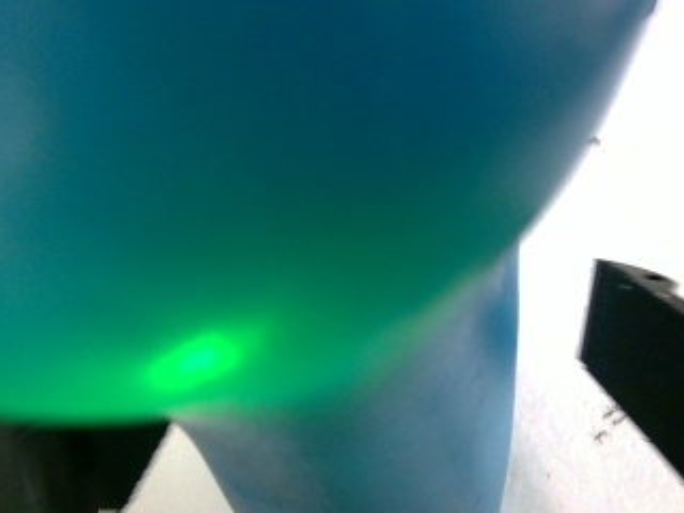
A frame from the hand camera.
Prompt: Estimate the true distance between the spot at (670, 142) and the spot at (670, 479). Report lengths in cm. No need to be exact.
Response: The distance from the spot at (670, 142) to the spot at (670, 479) is 16cm.

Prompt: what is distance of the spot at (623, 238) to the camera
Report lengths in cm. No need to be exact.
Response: The spot at (623, 238) lies at roughly 19cm from the camera.

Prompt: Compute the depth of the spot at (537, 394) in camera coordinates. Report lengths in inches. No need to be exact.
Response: The depth of the spot at (537, 394) is 6in.

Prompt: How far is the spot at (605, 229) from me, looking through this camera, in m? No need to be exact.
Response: From the lens, the spot at (605, 229) is about 0.19m away.

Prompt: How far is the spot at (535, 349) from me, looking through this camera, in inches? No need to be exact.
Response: Seen from the camera, the spot at (535, 349) lies at a depth of 6in.

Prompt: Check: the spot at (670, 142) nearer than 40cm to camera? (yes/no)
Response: Yes

